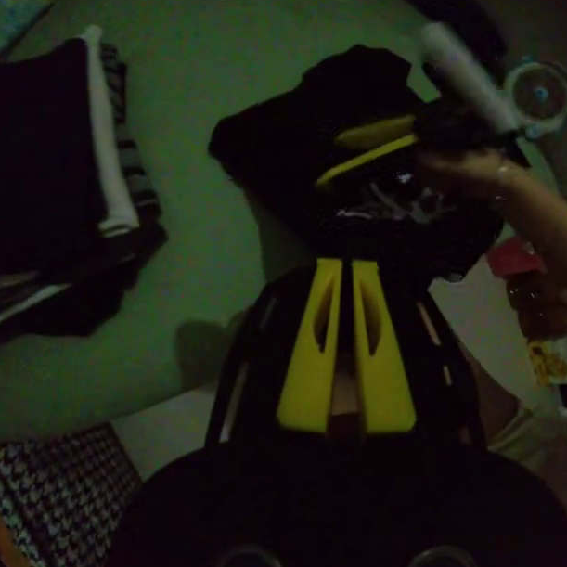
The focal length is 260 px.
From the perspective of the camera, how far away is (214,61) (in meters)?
0.58

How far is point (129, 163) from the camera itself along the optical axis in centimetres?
37.5

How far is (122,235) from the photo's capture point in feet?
1.09

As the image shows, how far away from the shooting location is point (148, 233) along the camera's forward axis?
1.213 feet

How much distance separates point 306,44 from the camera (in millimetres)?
656

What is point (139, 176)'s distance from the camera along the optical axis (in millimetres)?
389
